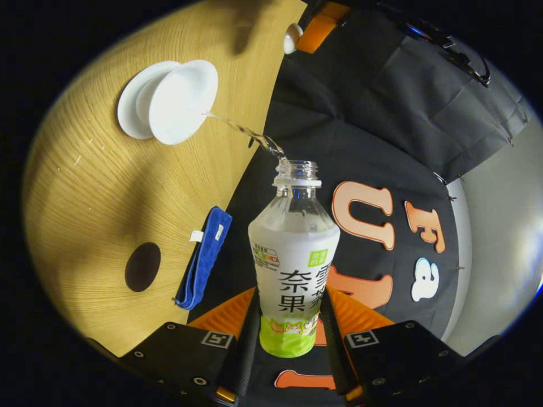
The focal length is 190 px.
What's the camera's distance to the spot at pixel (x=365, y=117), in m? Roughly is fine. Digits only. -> 0.72
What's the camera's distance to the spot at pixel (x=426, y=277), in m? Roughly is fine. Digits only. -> 0.53
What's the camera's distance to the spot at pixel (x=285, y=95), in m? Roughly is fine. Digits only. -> 0.75
